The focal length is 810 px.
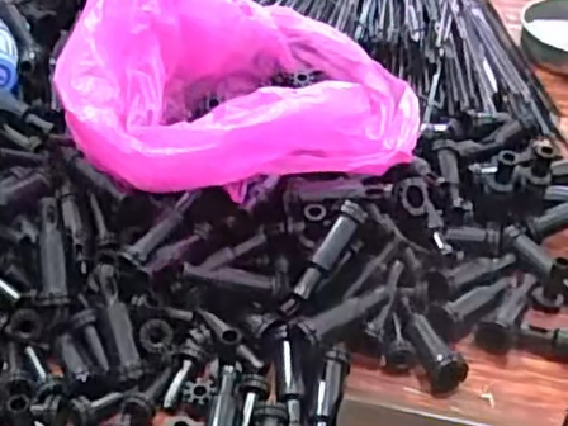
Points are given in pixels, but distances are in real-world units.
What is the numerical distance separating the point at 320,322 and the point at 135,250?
12.0 centimetres

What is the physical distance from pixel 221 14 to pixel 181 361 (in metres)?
0.250

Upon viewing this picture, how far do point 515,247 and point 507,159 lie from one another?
0.193 feet

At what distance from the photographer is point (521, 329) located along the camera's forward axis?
0.488m

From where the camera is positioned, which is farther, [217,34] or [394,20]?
[394,20]

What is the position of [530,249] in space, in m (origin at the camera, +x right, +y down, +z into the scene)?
(0.162, 0.024, 0.530)

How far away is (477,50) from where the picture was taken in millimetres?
722

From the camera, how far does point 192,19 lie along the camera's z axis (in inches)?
21.92

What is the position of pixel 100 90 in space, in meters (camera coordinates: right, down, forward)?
(-0.114, -0.076, 0.506)

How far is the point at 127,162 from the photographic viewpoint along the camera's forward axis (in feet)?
1.558

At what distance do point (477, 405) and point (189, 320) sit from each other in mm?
174

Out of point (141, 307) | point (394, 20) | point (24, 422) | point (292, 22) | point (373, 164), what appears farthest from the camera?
point (394, 20)

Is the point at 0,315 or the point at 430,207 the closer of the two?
the point at 0,315

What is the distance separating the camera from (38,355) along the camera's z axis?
0.462m

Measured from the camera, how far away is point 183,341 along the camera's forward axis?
1.525ft

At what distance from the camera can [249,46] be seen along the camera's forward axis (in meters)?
0.598

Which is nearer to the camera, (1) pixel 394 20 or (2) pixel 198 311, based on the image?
(2) pixel 198 311

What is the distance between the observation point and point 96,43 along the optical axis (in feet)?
1.717

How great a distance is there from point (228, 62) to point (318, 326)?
0.233m

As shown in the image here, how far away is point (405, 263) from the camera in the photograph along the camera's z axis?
0.512m

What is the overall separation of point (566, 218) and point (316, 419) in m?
0.249

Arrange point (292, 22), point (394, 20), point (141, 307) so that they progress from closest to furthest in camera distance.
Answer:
point (141, 307) < point (292, 22) < point (394, 20)

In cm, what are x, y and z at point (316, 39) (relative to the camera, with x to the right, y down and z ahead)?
(2.5, -13.3, 63.1)
